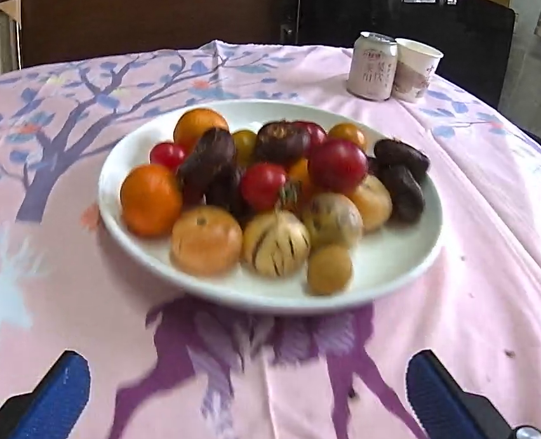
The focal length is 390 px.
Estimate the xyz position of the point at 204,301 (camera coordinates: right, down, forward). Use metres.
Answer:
(-0.039, 0.049, 0.228)

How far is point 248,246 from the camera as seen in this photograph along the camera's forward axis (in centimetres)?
23.1

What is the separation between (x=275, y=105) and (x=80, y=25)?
0.948 m

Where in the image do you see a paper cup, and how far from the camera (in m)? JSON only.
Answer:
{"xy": [416, 68], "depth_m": 0.504}

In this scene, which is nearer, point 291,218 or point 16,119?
point 291,218

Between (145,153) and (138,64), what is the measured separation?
0.309 meters

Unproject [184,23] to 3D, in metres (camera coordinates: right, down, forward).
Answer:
(-0.255, -0.610, 1.077)

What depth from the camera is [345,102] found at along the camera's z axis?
0.503 meters

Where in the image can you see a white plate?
(405,261)

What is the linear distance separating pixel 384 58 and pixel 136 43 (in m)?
0.865

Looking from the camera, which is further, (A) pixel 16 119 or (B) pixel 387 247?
(A) pixel 16 119

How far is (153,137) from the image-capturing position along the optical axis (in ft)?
1.051

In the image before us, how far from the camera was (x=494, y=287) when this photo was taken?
26.1 centimetres

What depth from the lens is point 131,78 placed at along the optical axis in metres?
0.505

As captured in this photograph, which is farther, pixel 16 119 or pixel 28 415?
pixel 16 119

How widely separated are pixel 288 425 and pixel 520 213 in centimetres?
31.3

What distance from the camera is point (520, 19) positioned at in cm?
127.7

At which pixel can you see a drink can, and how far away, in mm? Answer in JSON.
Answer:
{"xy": [373, 65], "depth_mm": 494}

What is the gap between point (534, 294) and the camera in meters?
0.256

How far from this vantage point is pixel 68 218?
270mm
